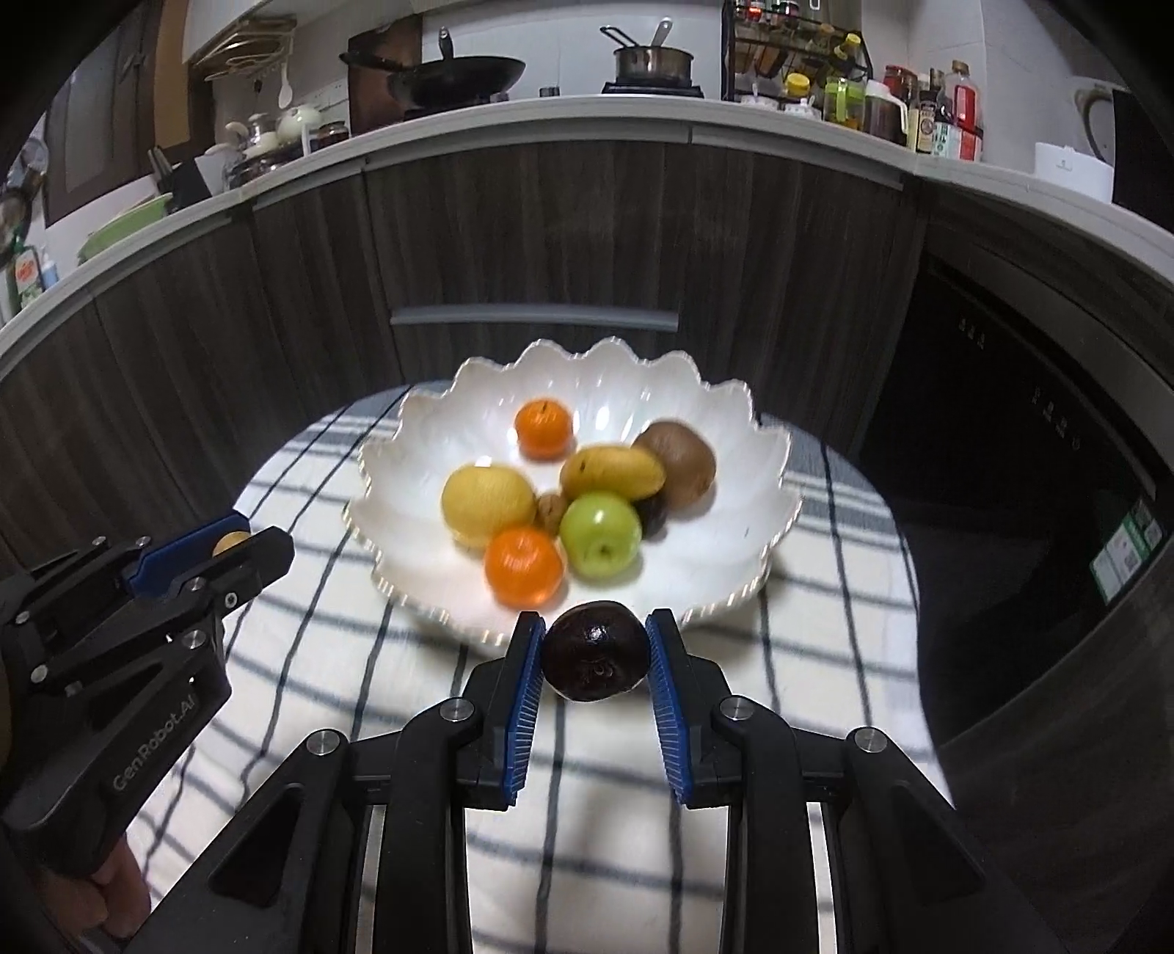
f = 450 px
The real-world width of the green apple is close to 4.5 centimetres.
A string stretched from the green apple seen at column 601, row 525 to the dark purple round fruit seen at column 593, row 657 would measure 14.9 centimetres.
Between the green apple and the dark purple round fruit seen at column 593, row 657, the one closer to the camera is the dark purple round fruit.
